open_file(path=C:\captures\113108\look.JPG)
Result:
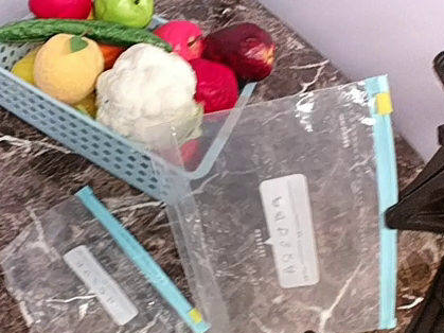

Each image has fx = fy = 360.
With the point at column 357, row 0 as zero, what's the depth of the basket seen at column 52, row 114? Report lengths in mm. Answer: -317
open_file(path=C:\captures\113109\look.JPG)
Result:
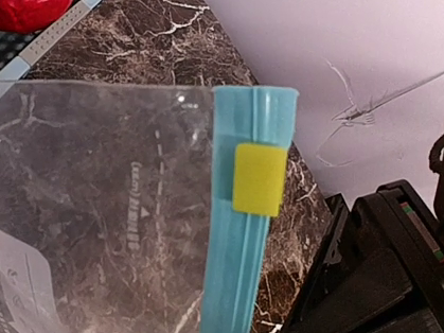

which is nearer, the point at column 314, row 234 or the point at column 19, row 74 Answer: point at column 19, row 74
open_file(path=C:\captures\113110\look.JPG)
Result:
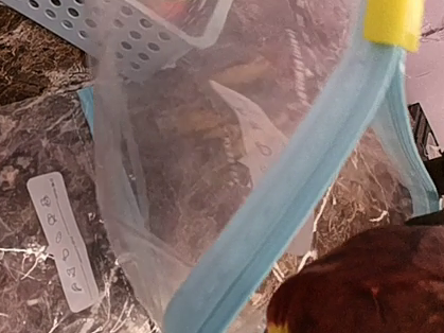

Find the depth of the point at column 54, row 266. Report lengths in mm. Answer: 210
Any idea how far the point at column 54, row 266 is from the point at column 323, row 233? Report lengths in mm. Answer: 278
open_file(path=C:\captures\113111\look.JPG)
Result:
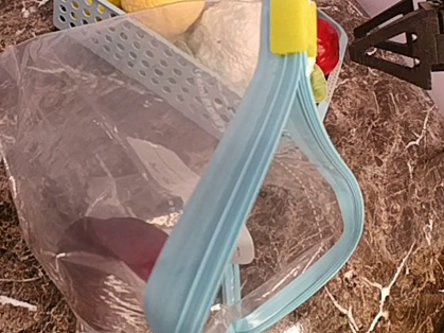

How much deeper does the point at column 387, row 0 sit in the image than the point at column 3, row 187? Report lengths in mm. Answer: 421
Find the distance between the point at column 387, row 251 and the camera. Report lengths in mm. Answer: 423
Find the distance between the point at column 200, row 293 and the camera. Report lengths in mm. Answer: 70
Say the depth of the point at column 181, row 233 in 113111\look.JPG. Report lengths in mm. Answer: 78
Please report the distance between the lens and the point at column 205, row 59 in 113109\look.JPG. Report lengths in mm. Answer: 487
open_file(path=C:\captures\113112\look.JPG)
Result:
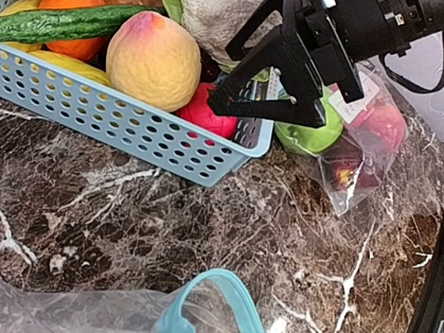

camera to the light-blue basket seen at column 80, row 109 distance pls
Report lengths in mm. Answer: 280
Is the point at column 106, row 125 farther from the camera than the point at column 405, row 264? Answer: no
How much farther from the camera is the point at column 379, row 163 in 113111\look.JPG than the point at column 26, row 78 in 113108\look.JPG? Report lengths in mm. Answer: 115
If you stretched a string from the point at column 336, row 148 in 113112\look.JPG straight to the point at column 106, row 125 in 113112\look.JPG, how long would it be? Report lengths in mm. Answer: 228
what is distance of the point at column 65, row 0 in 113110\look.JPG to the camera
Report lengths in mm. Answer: 207
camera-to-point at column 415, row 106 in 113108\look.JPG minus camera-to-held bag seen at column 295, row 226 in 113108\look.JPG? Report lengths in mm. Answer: 421
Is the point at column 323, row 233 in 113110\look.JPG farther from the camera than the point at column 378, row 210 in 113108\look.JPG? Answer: yes
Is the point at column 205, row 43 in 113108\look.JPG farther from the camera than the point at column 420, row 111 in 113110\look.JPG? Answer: no
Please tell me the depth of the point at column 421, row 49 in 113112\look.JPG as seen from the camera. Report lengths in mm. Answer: 614
